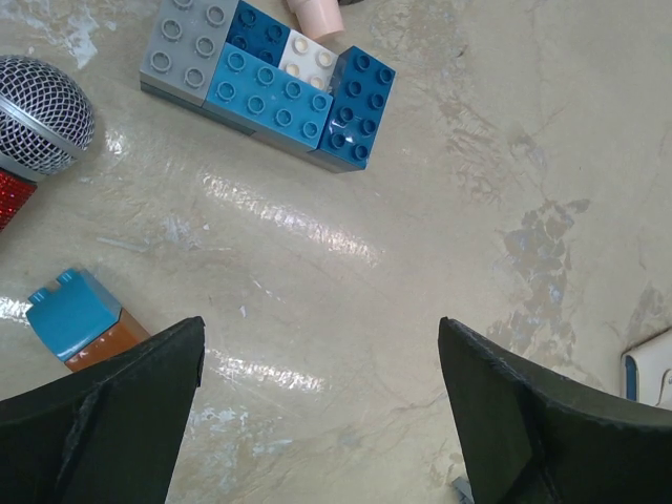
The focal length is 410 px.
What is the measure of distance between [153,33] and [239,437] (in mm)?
243

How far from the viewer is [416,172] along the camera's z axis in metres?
0.307

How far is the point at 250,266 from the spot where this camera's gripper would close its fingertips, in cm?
12.7

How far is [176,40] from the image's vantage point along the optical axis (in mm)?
192

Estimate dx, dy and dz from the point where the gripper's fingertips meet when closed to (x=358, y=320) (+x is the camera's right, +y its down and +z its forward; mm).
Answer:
(20, 24, 154)

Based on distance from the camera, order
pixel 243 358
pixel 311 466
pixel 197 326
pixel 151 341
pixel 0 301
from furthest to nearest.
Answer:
pixel 311 466 → pixel 243 358 → pixel 0 301 → pixel 197 326 → pixel 151 341

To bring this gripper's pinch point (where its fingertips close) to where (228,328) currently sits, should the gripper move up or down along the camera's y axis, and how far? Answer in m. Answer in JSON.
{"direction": "down", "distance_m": 0.022}

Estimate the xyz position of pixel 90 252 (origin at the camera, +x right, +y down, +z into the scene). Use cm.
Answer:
(-13.9, -0.2, 22.3)

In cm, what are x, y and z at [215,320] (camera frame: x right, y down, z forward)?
(-8.0, 4.1, 25.8)

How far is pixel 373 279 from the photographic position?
0.303 m

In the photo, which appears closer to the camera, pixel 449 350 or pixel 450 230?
pixel 449 350

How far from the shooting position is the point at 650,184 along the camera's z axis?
43.6 centimetres

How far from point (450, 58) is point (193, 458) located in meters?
0.335

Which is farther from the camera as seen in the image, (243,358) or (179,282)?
(243,358)

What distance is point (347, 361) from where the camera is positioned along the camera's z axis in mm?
303

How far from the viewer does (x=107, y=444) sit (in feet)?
0.272

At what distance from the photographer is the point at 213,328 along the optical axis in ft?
0.846

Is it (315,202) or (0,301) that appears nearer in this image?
(0,301)

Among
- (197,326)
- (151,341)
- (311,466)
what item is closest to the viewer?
(151,341)

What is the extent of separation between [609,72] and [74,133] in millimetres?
443

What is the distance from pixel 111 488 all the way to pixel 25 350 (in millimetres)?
179

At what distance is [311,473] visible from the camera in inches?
11.93

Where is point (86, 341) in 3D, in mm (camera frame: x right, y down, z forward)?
(-127, 43, 200)

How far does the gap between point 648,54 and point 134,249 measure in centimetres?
50.0

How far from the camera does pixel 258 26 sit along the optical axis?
0.216 m

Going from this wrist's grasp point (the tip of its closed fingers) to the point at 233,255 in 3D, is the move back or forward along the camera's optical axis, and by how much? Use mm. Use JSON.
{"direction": "forward", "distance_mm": 109}

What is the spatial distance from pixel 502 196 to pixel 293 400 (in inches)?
9.30
